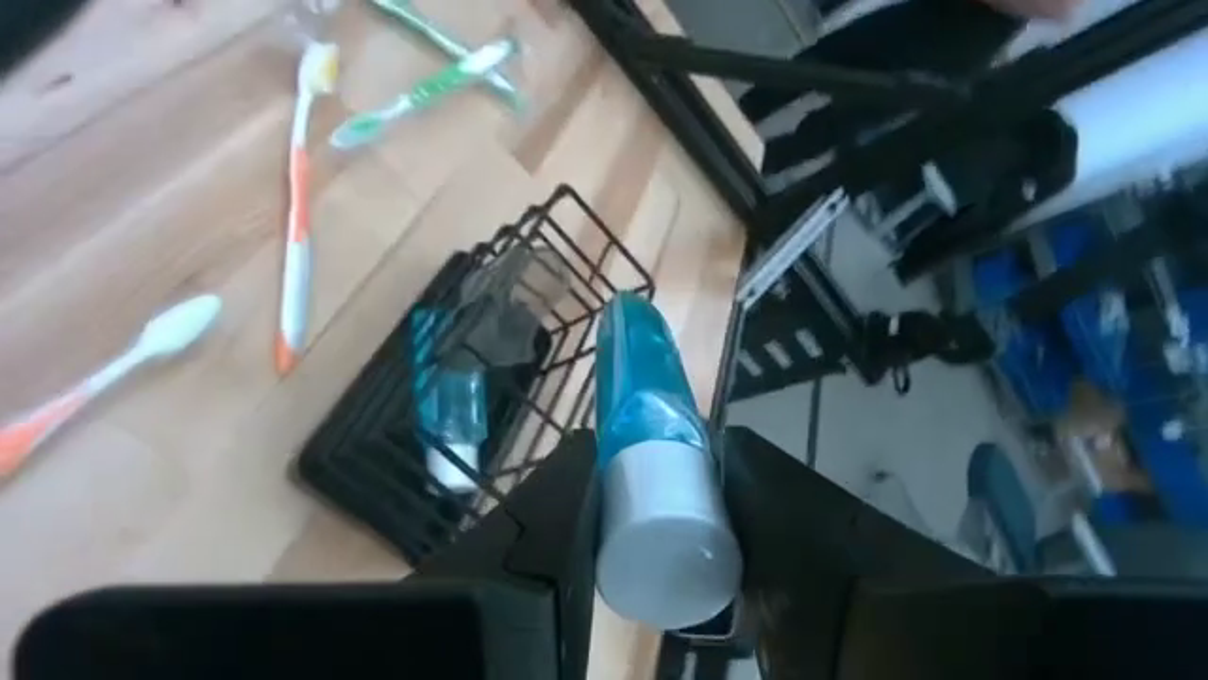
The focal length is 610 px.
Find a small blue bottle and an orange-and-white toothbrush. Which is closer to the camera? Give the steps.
Small blue bottle: pixel (669, 558), depth ~ 8.4 cm
Orange-and-white toothbrush: pixel (321, 57), depth ~ 32.2 cm
Compare the depths: 8.4 < 32.2
Answer: small blue bottle
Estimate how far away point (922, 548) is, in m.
0.064
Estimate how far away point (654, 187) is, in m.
0.561
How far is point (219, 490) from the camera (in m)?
0.240
